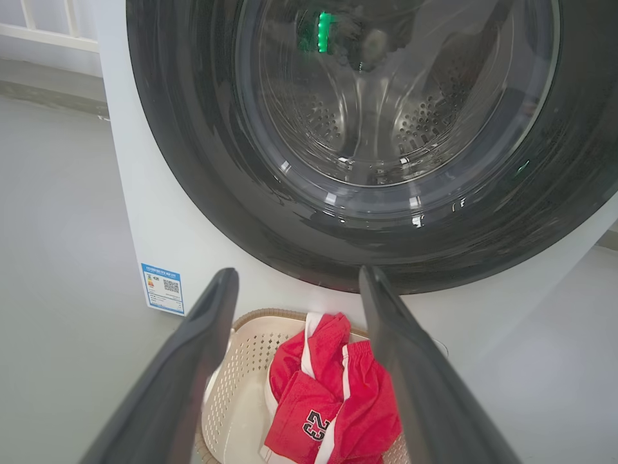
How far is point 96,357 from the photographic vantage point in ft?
1.73

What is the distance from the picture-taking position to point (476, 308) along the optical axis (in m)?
0.46

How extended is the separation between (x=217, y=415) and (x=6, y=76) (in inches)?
55.81

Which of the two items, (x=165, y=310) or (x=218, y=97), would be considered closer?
(x=218, y=97)

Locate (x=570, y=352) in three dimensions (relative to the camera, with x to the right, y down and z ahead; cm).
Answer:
(61.1, 28.1, 73.9)

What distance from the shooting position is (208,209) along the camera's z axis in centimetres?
38.9

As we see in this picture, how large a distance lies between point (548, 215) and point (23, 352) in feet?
2.57

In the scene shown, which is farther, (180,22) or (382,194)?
(382,194)

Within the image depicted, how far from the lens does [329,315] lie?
49.4cm

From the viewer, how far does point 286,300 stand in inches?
20.15

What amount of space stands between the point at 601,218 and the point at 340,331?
0.34 meters

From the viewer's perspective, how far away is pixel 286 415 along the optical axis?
423 millimetres

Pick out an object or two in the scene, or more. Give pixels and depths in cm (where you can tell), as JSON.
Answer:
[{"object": "steel drum", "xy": [362, 116]}, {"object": "washing machine door", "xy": [189, 142], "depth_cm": 34.5}]

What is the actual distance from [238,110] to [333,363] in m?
0.35

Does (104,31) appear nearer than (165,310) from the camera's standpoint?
Yes

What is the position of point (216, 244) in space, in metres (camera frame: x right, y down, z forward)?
(-0.139, 0.019, 0.469)

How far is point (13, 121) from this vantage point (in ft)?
3.51

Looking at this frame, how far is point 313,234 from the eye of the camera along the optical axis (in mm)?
397
